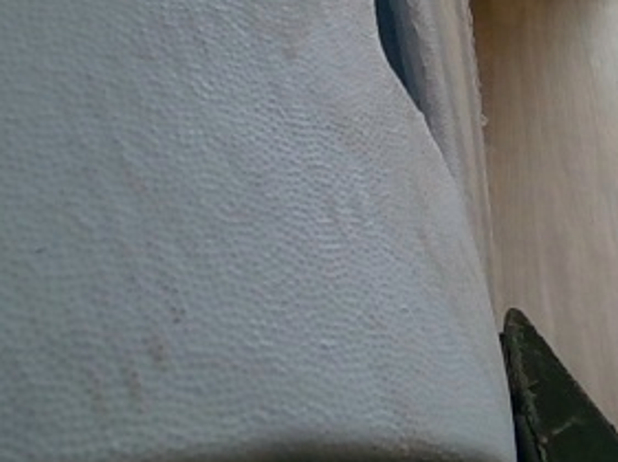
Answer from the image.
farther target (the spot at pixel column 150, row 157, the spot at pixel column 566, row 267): spot at pixel column 566, row 267
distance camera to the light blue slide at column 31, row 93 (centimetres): 6
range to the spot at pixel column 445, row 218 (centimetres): 8
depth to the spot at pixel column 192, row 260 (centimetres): 6
